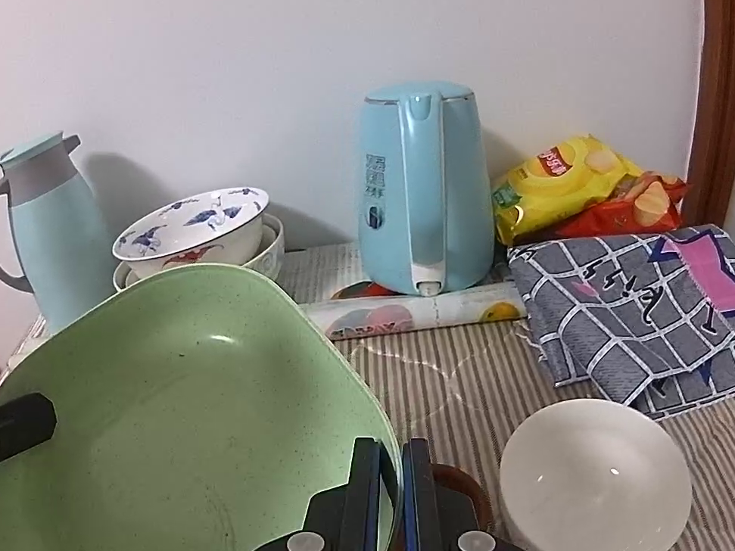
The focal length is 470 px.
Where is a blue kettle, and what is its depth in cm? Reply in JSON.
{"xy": [425, 185], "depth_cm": 35.3}
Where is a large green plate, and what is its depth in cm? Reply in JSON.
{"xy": [201, 403], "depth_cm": 15.7}
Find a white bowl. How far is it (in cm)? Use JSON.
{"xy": [593, 481], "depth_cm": 29.3}
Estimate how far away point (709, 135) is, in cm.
50.0
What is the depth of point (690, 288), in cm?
38.0
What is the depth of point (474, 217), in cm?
44.4
